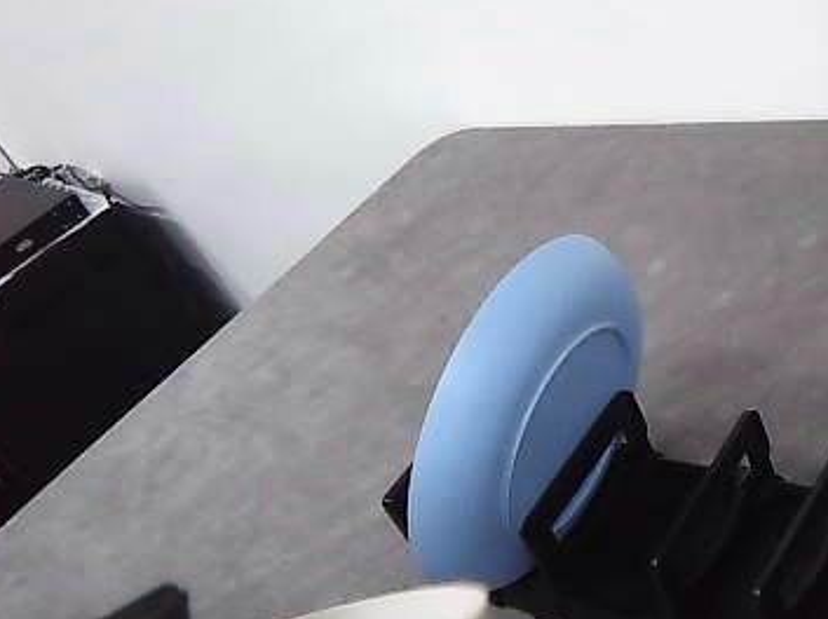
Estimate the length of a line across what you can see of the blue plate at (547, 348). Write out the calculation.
True span ≈ 18.3 cm
Opposite edges: (424, 573), (610, 255)
Span in pixels = sqrt((610 - 424)^2 + (573 - 255)^2) = 368 px
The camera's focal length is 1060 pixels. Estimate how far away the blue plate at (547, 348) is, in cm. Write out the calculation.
Depth = focal length * true span / span in pixels = 1060 * 18.3 / 368 = 52.7 cm
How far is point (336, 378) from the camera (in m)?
0.867
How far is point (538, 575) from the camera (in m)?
0.563
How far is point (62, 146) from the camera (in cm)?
175.1
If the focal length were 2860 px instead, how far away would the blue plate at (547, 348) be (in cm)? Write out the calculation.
Depth = focal length * true span / span in pixels = 2860 * 18.3 / 368 = 142.2 cm
